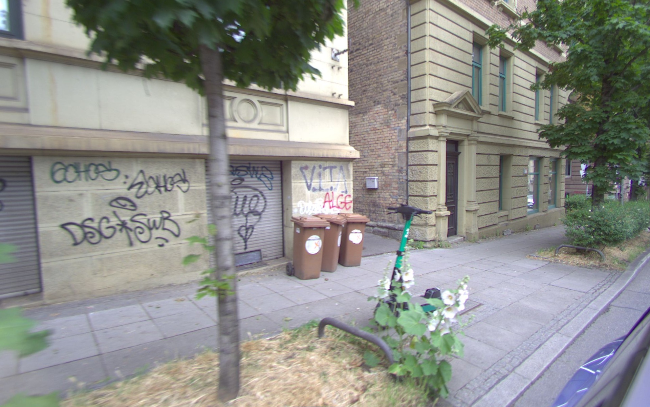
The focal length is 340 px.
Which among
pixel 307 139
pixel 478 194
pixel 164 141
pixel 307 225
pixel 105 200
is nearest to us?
pixel 105 200

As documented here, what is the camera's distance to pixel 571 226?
24.5ft

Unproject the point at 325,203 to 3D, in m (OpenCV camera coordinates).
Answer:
(0.08, 0.07, 6.30)

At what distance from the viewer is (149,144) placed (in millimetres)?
4200

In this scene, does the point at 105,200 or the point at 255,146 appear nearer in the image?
the point at 105,200

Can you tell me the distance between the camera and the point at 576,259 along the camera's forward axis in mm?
7160

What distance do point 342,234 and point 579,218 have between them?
591cm

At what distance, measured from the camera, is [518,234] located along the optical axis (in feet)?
36.5

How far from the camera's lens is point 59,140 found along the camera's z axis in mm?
3629

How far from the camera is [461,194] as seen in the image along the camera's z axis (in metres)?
9.97

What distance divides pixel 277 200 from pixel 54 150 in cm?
319

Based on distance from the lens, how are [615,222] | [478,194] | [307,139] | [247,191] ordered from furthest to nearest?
[478,194] > [615,222] > [307,139] > [247,191]

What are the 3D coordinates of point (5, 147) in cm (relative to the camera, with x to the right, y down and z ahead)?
(-317, -51, 338)

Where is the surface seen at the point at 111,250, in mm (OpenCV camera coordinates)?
(-2544, 589, 4079)

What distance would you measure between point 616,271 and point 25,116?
31.0ft

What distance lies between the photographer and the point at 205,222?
4774 millimetres

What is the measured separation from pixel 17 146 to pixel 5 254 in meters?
1.17

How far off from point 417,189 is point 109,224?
6940 millimetres

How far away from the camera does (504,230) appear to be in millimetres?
11522

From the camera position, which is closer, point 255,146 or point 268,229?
point 255,146

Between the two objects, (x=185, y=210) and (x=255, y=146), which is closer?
(x=185, y=210)

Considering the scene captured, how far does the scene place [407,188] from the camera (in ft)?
29.9

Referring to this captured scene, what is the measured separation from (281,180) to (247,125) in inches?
45.4
